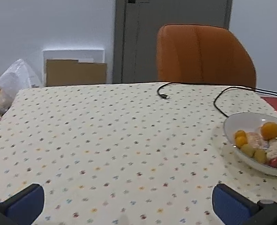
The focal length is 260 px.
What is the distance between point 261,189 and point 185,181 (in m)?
0.132

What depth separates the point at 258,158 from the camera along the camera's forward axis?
42.4cm

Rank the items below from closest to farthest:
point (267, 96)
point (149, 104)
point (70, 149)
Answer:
point (70, 149) < point (149, 104) < point (267, 96)

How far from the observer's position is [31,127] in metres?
0.501

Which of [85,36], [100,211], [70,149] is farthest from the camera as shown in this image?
[85,36]

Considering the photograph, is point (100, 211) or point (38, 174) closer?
point (100, 211)

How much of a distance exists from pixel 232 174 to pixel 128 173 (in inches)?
7.02

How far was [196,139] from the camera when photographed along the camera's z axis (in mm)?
503

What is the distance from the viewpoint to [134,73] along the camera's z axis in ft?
6.509

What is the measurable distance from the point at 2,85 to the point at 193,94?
1.447 metres

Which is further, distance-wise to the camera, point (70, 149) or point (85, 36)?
point (85, 36)

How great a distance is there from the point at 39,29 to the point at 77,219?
1727 mm

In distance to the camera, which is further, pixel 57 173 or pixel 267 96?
pixel 267 96

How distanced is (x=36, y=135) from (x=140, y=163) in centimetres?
21.5

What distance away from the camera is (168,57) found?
806 millimetres

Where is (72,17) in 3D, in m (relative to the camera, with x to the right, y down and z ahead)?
(-0.472, -0.694, 1.729)

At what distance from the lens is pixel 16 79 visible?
5.352ft

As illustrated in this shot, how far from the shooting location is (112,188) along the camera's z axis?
371 millimetres

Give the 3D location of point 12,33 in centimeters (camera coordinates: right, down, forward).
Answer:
(-93.0, -59.8, 169.8)

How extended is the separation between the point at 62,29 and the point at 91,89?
127.0cm

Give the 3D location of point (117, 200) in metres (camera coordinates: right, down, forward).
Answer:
(-0.029, 0.124, 0.348)

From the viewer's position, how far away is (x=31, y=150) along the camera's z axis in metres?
0.431

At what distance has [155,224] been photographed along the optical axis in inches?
12.34
